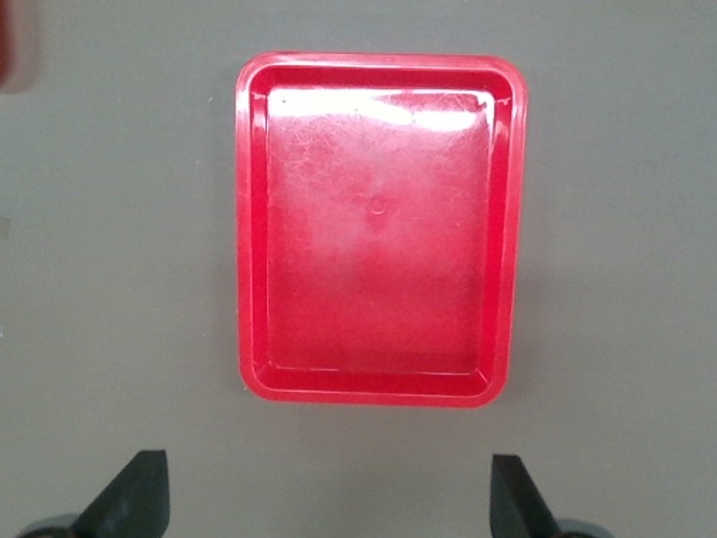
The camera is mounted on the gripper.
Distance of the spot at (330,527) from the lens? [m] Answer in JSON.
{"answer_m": 0.605}
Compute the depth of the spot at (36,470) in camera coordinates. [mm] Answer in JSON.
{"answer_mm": 612}
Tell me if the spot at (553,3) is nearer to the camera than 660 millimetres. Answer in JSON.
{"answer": true}
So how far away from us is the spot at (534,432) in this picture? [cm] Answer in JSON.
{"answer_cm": 57.2}
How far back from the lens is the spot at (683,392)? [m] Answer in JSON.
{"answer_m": 0.556}
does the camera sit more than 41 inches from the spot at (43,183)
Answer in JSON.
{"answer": false}
